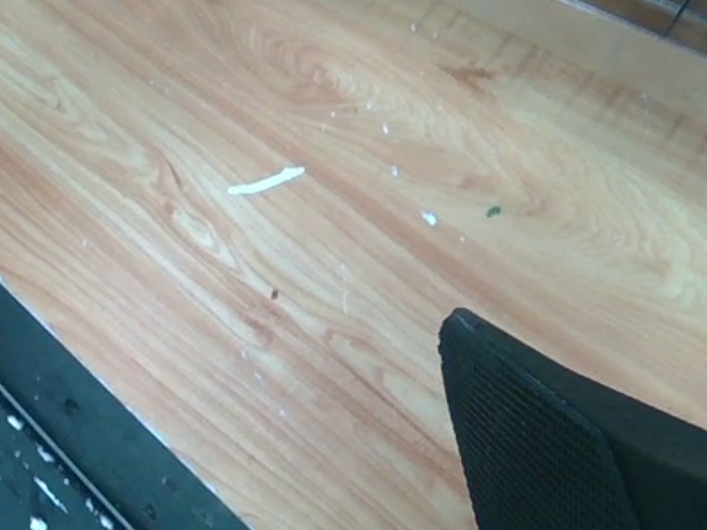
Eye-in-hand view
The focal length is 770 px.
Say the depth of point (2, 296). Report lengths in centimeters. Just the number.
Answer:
32.6
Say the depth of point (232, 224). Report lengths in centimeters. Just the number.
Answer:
32.6
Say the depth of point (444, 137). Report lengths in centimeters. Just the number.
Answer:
33.0
